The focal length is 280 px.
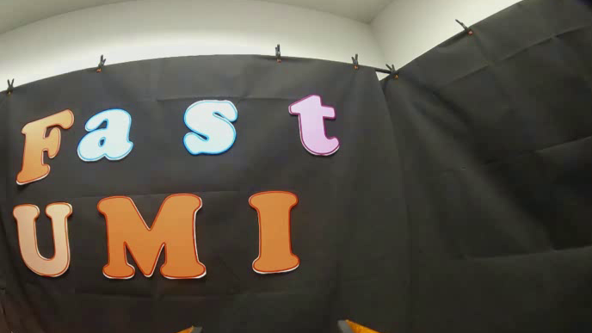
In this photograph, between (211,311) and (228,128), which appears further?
(228,128)

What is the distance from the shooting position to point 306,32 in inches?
60.66

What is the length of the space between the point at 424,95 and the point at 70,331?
1859 millimetres

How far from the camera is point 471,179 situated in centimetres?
89.5

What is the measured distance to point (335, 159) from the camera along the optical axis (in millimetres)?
1038

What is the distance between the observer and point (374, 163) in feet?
3.527

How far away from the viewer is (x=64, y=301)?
24.08 inches

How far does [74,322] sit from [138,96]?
1032 mm

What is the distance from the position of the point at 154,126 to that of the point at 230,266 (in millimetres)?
626

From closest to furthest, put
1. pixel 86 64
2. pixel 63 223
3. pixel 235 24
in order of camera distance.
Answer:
1. pixel 63 223
2. pixel 86 64
3. pixel 235 24

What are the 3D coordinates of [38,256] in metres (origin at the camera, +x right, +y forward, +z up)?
(-0.939, 0.621, -0.328)

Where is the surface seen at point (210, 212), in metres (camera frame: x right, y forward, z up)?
(-0.278, 0.860, -0.169)

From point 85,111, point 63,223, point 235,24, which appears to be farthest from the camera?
point 235,24

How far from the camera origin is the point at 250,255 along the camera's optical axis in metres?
0.853

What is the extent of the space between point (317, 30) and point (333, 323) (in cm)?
181.3

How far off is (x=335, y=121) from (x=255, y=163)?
379 millimetres

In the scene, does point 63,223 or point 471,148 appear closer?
point 63,223

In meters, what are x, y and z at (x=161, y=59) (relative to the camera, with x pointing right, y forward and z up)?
(-0.549, 1.005, 0.552)

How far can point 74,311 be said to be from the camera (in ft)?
2.017

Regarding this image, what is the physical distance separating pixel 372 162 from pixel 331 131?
0.688 feet

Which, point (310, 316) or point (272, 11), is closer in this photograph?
point (310, 316)

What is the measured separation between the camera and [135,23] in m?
1.190

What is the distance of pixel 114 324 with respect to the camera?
65.0cm
